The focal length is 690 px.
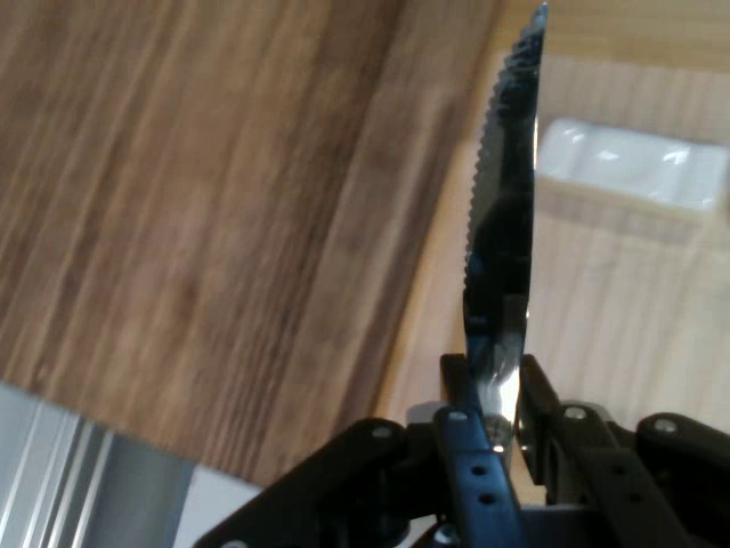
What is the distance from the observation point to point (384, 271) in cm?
35.6

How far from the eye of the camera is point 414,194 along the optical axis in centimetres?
36.0

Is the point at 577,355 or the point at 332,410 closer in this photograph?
the point at 332,410

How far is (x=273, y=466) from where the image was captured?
0.350 metres

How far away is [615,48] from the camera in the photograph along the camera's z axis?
0.436 m

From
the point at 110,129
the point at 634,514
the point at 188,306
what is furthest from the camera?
the point at 110,129

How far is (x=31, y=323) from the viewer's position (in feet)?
1.404

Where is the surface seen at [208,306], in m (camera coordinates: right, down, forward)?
(-0.088, 0.019, 0.386)

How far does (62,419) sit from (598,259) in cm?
44.3

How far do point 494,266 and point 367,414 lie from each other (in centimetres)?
20.2

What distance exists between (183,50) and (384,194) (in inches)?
6.89

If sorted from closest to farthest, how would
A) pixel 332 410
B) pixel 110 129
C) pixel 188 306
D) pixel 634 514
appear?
pixel 634 514, pixel 332 410, pixel 188 306, pixel 110 129

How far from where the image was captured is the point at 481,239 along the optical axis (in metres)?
0.159

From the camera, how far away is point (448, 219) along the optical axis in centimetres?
46.9

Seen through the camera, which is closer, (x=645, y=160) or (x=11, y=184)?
(x=645, y=160)

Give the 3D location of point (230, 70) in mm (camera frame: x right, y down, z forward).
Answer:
(-82, -123, 421)

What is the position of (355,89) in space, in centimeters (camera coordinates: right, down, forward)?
(-0.6, -10.3, 38.7)

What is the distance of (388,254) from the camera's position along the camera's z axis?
1.174 feet

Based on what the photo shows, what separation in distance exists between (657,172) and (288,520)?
36.4 cm

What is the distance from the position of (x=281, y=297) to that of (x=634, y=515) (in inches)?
11.34

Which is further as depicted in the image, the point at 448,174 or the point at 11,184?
the point at 11,184

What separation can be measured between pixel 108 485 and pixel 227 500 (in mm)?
184

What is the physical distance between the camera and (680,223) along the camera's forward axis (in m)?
0.414
